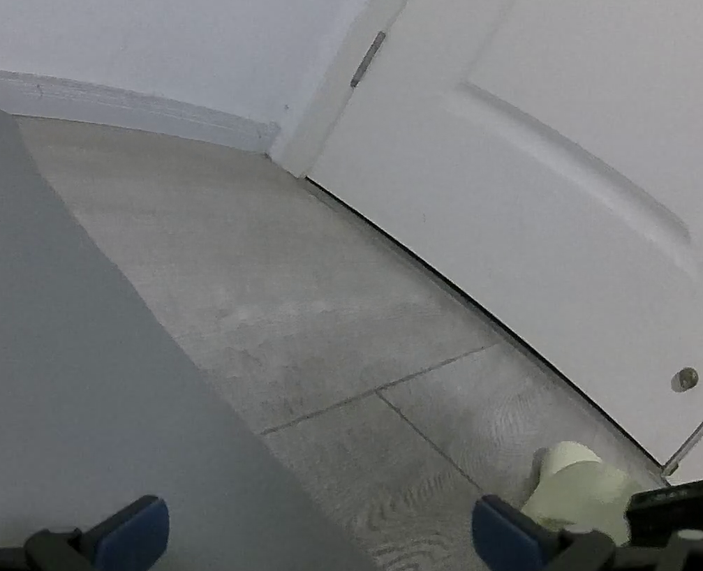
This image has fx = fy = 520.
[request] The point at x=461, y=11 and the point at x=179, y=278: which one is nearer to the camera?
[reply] point at x=179, y=278
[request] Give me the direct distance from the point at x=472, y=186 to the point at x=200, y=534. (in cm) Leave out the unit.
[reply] 69.7
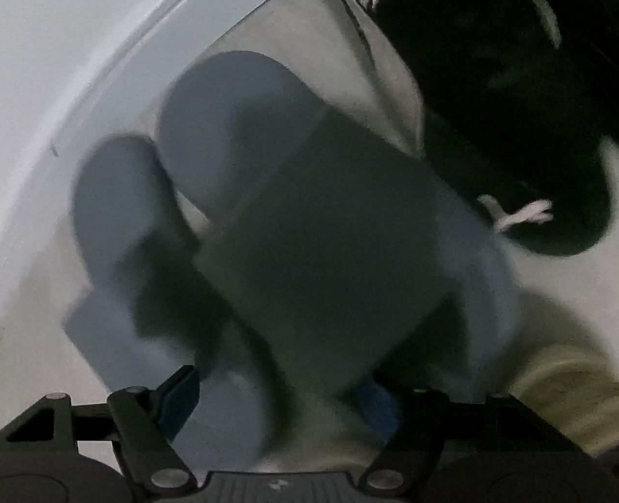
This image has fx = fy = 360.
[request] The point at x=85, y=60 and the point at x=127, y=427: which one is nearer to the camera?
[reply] point at x=127, y=427
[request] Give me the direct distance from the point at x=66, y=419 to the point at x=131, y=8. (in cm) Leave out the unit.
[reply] 25.7
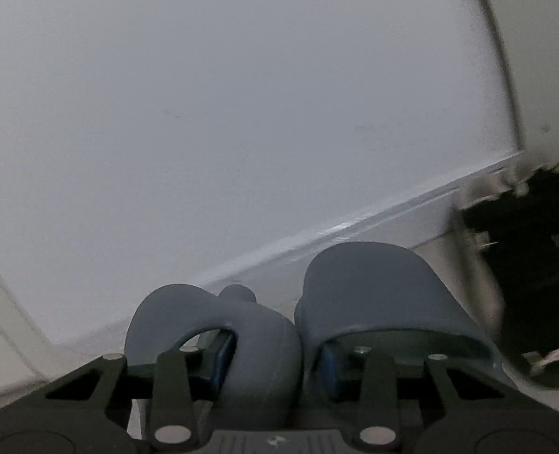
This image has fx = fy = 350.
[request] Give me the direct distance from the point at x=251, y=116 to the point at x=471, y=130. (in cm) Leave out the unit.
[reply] 25.1
